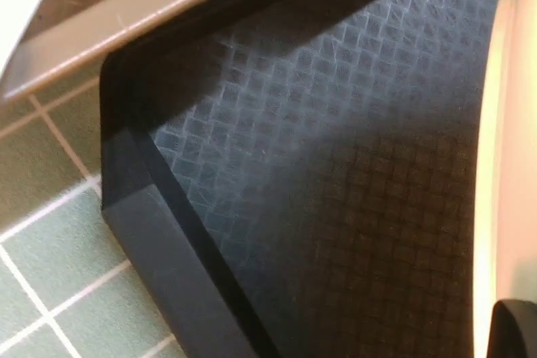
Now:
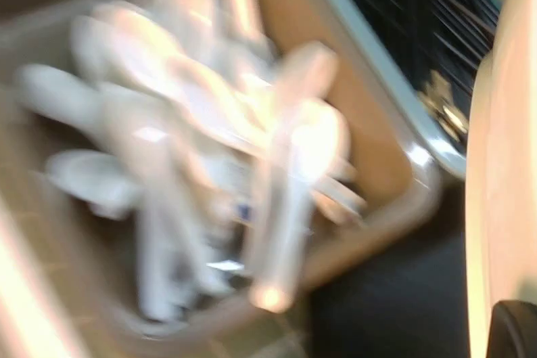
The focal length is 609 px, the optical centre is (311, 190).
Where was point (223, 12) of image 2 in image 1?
out of view
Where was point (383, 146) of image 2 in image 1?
out of view
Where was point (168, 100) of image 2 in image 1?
out of view
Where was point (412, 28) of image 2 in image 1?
out of view
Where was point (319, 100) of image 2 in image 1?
out of view
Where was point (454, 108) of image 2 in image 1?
out of view
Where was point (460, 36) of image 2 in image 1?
out of view
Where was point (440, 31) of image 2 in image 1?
out of view
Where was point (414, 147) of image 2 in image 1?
out of view
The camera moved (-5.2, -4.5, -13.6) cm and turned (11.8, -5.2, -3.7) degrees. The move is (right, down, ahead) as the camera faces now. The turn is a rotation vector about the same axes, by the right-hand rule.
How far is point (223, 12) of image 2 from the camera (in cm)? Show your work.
Match in image 1: out of view, so can't triangulate
Estimated depth ≈ 42.8 cm
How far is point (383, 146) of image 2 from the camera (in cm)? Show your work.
Match in image 1: out of view, so can't triangulate
Estimated depth ≈ 39.9 cm
